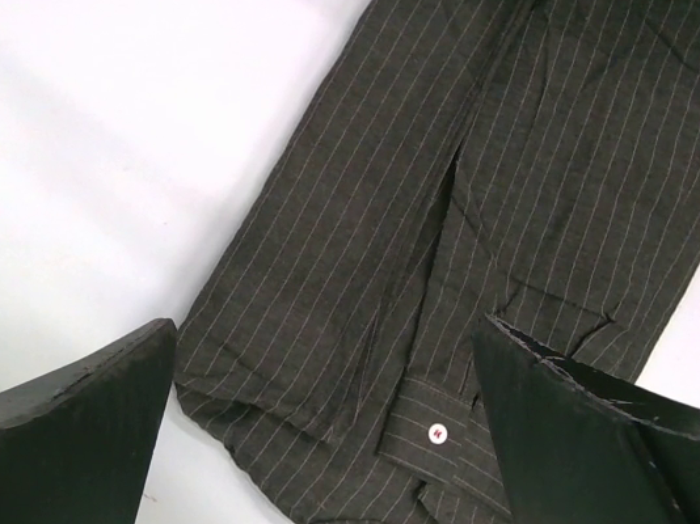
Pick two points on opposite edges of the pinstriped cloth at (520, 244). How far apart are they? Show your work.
Actual size ≈ 26.2 cm
Edges: (302, 121), (664, 326)
Size in pixels = sqrt((664 - 302)^2 + (326 - 121)^2) = 416 px
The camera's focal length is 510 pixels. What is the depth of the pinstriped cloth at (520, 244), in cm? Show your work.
Depth = focal length * actual size / size in pixels = 510 * 26.2 / 416 = 32.1 cm
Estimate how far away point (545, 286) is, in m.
0.313
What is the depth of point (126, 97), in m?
0.330
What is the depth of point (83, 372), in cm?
9.9
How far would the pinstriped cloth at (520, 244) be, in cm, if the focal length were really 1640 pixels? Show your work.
Depth = focal length * actual size / size in pixels = 1640 * 26.2 / 416 = 103.3 cm
